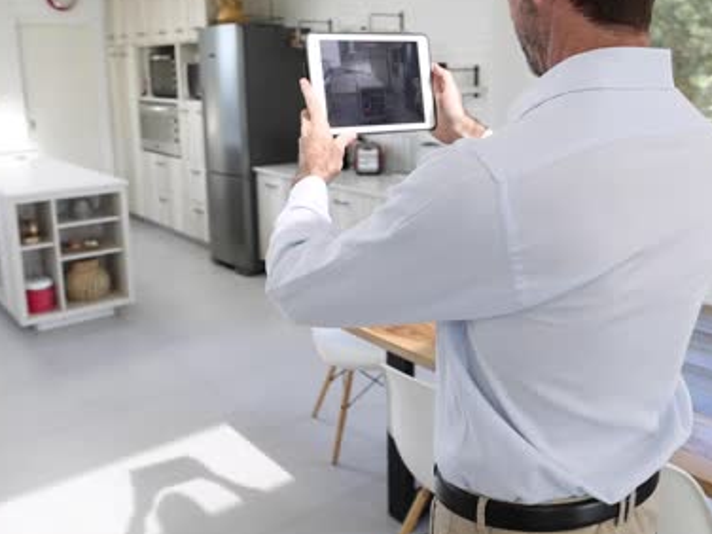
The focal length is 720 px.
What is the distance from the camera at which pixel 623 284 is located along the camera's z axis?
774 millimetres

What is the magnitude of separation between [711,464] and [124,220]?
12.3 ft

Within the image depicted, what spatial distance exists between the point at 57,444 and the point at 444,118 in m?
2.39

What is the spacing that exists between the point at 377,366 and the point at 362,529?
548 millimetres

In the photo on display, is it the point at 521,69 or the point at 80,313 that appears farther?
the point at 80,313

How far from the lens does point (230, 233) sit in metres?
5.40

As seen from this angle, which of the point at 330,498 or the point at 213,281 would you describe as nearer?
the point at 330,498

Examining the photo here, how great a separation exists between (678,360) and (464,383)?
28 cm

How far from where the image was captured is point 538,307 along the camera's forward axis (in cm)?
78

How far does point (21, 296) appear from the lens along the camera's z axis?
4219 millimetres

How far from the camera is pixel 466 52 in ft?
13.2

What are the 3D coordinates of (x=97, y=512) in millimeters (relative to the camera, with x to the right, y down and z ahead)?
(-876, 830, 2598)

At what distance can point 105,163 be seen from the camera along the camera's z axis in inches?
295

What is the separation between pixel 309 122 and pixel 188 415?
7.84ft

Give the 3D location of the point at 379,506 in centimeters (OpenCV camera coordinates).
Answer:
(9, 82, 256)

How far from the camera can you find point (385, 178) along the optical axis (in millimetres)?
4600

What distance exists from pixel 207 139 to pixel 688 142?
500 cm

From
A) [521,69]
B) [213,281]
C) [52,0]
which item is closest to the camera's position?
[521,69]

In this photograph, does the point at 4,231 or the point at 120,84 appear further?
the point at 120,84

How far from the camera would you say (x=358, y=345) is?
2.69 meters

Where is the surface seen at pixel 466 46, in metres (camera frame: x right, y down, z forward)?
(0.64, -1.27, 4.03)

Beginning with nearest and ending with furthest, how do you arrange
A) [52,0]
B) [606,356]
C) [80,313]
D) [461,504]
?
[606,356]
[461,504]
[80,313]
[52,0]

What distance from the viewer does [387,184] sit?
4412 millimetres
